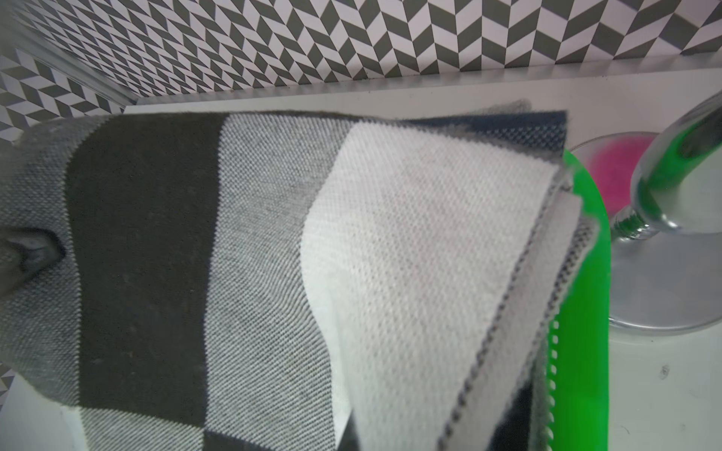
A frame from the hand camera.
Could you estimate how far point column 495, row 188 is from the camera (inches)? Looks like 2.9 in.
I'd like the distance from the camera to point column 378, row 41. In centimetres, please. The depth is 29.1 cm.
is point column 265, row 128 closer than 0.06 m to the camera no
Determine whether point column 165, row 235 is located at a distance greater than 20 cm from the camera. no
